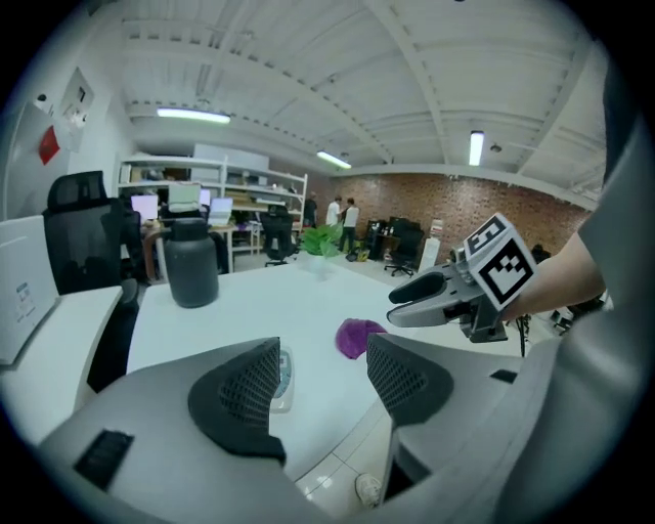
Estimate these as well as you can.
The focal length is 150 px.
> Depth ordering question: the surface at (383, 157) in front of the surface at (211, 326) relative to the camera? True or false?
false
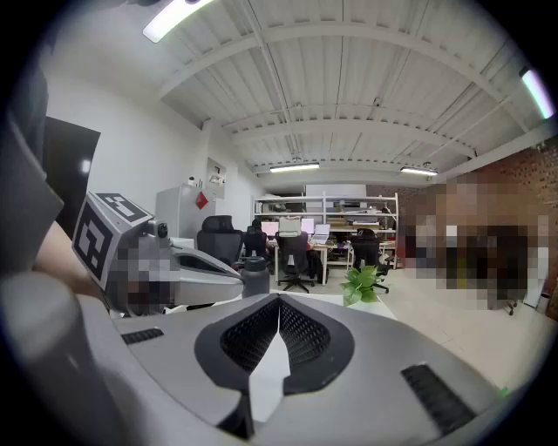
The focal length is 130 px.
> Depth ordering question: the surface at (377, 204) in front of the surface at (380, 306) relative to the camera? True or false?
false
